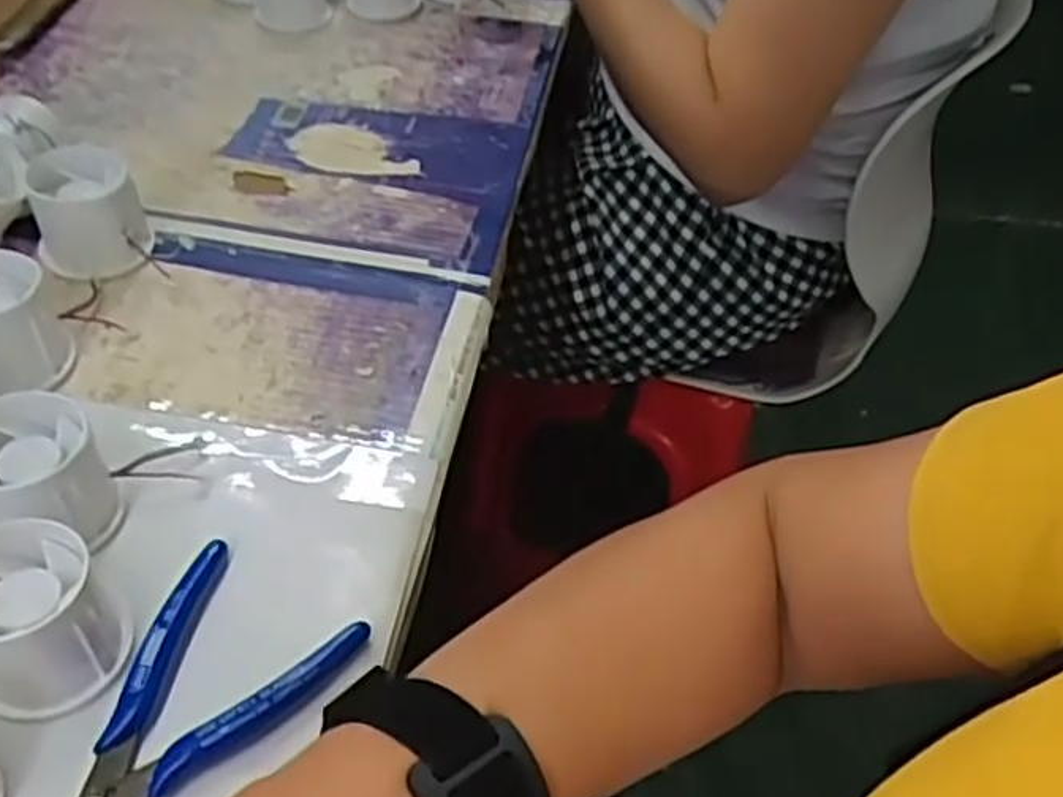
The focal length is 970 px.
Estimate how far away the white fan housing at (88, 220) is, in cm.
51.4
